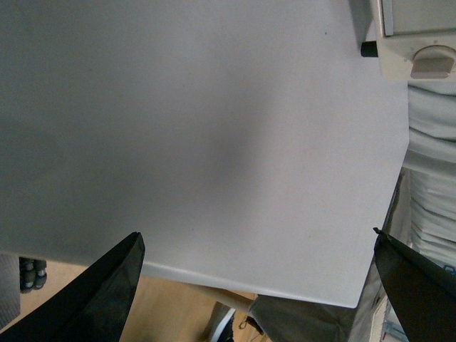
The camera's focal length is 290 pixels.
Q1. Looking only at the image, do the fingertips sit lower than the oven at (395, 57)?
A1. yes

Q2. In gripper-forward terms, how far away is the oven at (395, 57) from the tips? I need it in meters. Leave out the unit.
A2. 0.240

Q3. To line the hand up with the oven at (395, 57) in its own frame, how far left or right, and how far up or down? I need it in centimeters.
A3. right: 16.8; up: 2.9

